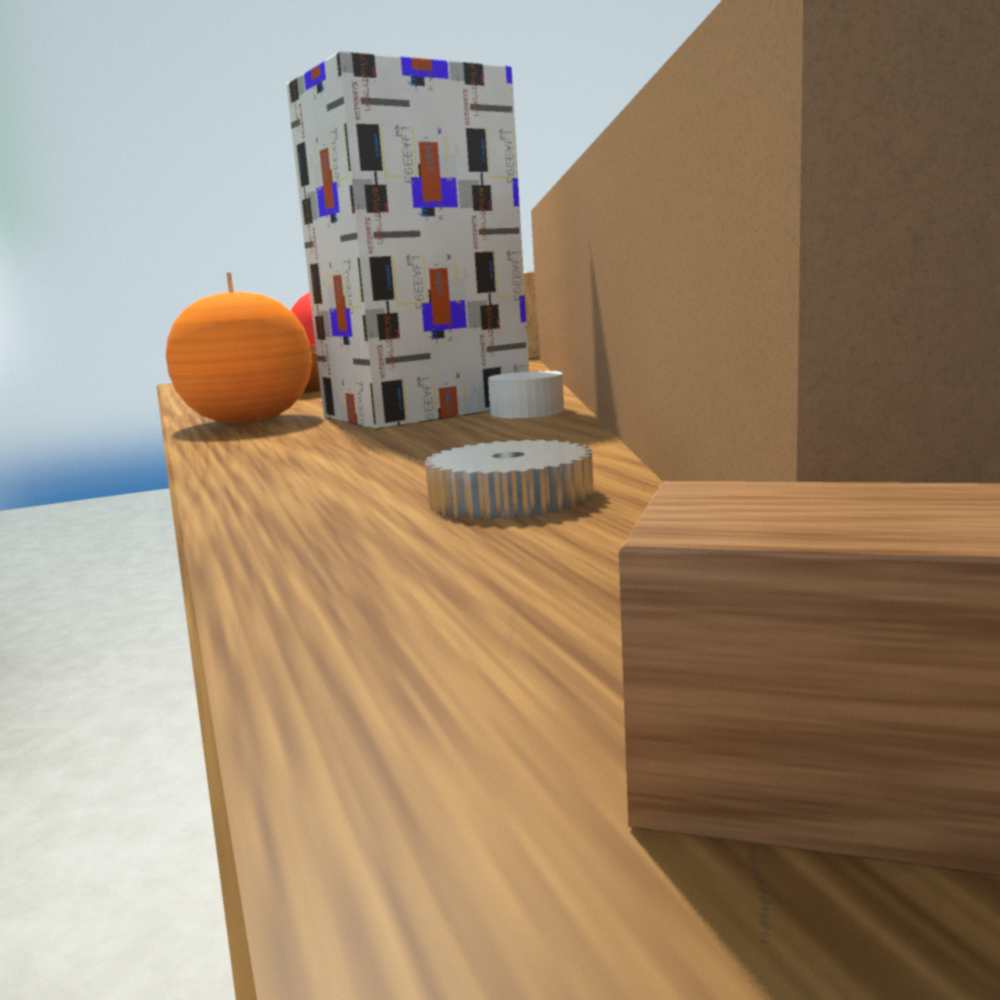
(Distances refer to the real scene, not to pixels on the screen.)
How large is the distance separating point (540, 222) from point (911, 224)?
1.695 ft

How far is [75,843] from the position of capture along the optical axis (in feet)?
5.277

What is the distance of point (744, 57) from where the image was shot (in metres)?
0.177

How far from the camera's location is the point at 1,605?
2.958 meters

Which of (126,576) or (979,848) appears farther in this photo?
(126,576)

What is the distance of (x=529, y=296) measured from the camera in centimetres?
74.7

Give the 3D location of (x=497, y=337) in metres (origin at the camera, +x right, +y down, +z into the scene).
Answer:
(-0.001, -0.084, 0.461)

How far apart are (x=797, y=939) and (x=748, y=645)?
0.029 meters

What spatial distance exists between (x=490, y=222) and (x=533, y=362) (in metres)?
0.284

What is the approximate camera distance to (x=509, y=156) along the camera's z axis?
1.468 feet

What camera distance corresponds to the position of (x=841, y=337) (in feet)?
0.523

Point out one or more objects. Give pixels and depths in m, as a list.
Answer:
- cap [526,394]: 0.434 m
- gear [509,479]: 0.250 m

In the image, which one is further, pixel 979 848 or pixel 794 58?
pixel 794 58

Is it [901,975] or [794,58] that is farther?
[794,58]

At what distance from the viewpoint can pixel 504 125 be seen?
44.3cm

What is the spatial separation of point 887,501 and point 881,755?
3.2 centimetres

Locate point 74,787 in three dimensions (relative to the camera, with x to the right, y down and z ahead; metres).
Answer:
(-0.857, 0.579, 1.798)

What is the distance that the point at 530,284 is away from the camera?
0.745 metres
